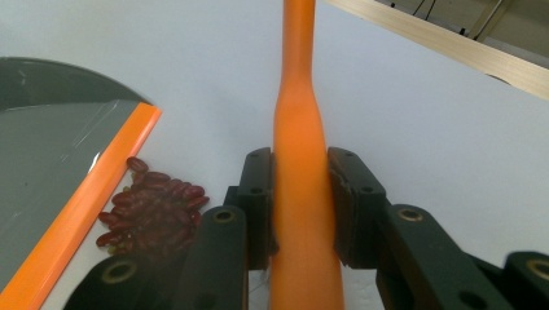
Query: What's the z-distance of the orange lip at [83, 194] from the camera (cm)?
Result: The camera is 17 cm from the orange lip at [83, 194].
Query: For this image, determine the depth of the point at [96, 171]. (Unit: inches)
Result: Looks like 7 in.
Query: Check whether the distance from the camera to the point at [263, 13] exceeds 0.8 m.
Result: No.
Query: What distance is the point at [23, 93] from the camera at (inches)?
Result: It's 8 in away.
